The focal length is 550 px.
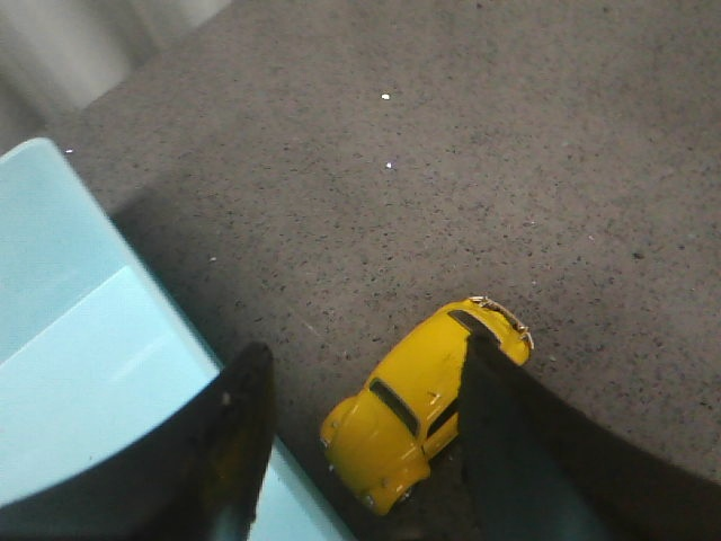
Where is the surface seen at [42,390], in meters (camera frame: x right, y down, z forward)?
(-0.173, 0.077, 0.305)

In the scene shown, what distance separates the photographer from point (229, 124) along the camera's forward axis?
0.405 meters

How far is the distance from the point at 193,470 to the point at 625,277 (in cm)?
26.0

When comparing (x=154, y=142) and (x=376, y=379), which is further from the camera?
(x=154, y=142)

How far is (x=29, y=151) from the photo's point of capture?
0.852 feet

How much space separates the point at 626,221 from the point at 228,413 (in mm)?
268

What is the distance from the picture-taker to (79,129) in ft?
1.438

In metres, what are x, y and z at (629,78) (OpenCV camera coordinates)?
(0.167, -0.106, 0.350)

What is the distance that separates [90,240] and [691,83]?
14.22 inches

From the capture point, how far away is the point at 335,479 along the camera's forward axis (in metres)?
0.254

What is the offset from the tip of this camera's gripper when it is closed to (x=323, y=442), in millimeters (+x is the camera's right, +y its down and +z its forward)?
(-16, 51, 124)

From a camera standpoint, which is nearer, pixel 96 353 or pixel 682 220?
pixel 682 220

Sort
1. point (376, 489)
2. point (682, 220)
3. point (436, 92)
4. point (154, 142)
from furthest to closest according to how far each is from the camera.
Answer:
1. point (154, 142)
2. point (436, 92)
3. point (682, 220)
4. point (376, 489)

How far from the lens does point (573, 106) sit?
1.138 feet

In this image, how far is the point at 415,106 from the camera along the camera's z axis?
37.5cm

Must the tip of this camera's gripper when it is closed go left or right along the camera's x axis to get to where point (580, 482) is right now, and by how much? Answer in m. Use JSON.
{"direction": "right", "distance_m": 0.025}

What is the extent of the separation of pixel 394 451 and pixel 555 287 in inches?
4.76

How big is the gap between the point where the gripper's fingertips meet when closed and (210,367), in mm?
132

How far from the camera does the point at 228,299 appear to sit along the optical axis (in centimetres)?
32.0

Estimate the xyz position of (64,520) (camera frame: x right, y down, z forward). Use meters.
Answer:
(-0.028, 0.025, 0.052)

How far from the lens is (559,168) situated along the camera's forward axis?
0.323 metres

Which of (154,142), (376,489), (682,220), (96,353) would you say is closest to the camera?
(376,489)

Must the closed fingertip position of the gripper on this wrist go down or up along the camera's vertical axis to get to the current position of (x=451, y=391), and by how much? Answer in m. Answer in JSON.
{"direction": "down", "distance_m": 0.026}

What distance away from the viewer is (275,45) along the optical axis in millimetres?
446

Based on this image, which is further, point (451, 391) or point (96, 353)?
point (96, 353)

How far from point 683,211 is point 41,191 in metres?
0.323

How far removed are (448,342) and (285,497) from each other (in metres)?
0.102
